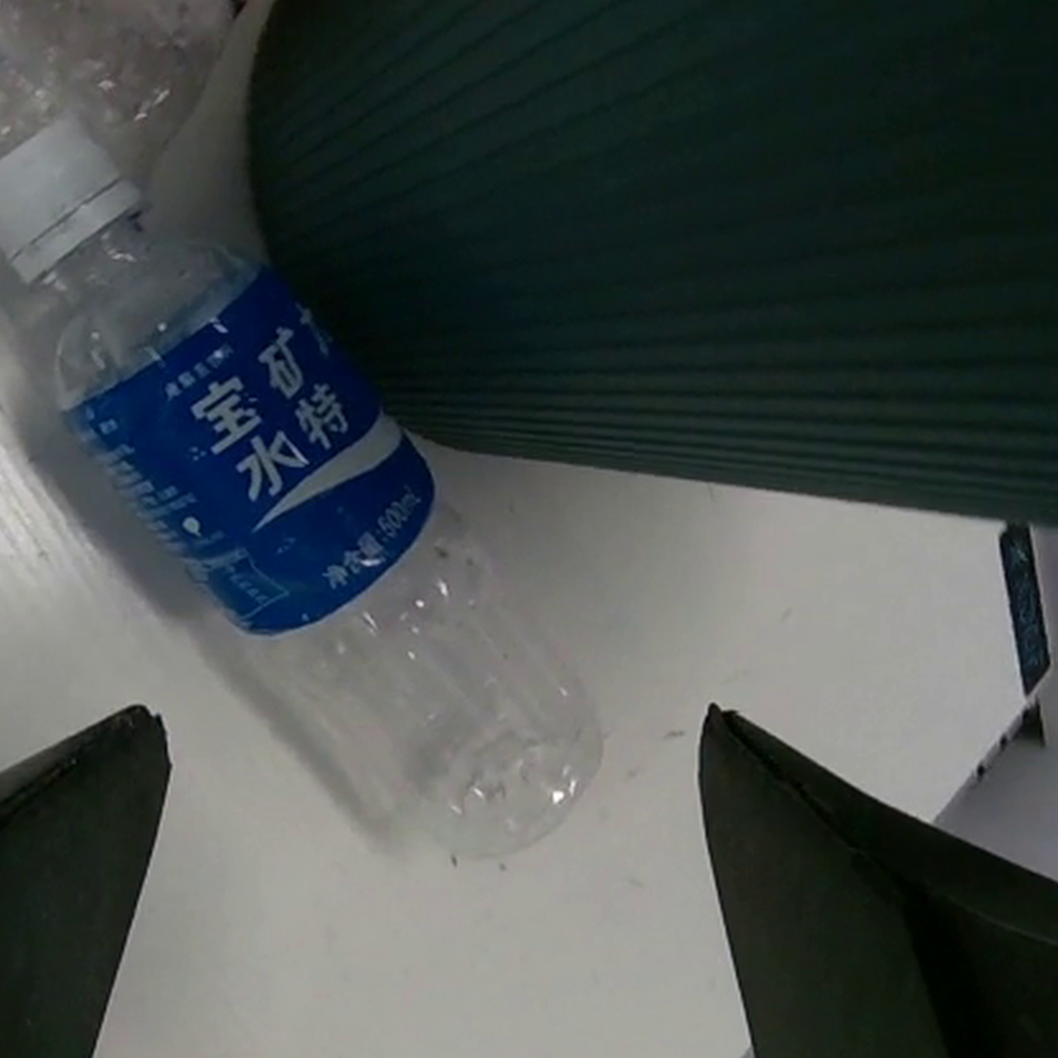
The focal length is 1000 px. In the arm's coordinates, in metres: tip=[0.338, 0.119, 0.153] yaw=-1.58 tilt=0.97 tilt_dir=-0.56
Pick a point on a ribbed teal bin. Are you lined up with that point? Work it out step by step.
Ribbed teal bin: pixel (942, 254)
Spot straight below the gripper: (126, 634)
Gap right in the picture ≈ 0.035 m
Gap up in the picture ≈ 0.064 m
Picture right, in the arm's axes = (cos(yaw), sin(yaw)) = (cos(-1.58), sin(-1.58)) = (-0.009, -1.000)
Picture up, in the arm's axes = (-sin(yaw), cos(yaw)) = (1.000, -0.009)
Move = gap right · picture right + gap up · picture up = 0.035 · (-0.009, -1.000) + 0.064 · (1.000, -0.009) = (0.064, -0.036) m
New position = tip + move = (0.338, 0.119) + (0.064, -0.036) = (0.402, 0.083) m
Distance to move = √(0.064² + (-0.036)²) = 0.073 m
Lined up (within 0.02 m)? 0.073 ≥ 0.02, so no
